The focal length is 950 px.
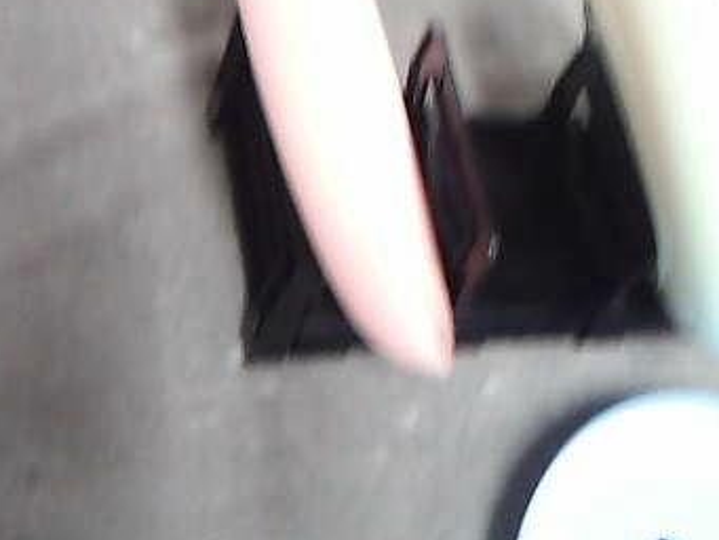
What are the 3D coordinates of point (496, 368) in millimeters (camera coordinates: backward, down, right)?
(-420, 43, 61)

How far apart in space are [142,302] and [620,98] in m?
0.20

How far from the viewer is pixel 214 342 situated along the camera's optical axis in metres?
0.38

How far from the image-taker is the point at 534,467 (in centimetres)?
40.3

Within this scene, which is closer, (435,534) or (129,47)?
(435,534)

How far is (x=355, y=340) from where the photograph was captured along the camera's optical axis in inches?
15.34

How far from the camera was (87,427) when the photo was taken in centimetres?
35.2

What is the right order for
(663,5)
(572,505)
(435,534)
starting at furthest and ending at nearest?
(572,505), (435,534), (663,5)

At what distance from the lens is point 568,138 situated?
0.45 meters

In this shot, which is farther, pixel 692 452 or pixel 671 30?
pixel 692 452

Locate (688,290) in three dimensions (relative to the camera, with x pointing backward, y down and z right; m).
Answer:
(-0.351, 0.007, 0.123)

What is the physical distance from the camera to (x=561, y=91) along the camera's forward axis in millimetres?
441

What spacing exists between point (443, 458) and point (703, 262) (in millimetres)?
133

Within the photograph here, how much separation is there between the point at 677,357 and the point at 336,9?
0.27 metres

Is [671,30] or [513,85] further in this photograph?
[513,85]

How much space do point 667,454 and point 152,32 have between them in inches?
11.84

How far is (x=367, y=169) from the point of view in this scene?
28.0 centimetres

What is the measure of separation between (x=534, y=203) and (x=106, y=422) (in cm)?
21.9

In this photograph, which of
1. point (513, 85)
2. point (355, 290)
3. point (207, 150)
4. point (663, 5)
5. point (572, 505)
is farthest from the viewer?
point (513, 85)

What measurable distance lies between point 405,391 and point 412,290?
11.5cm

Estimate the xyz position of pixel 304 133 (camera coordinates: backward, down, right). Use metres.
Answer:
(-0.279, -0.039, -0.015)

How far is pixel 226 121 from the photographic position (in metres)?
0.42

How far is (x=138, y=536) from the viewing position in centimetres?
33.9
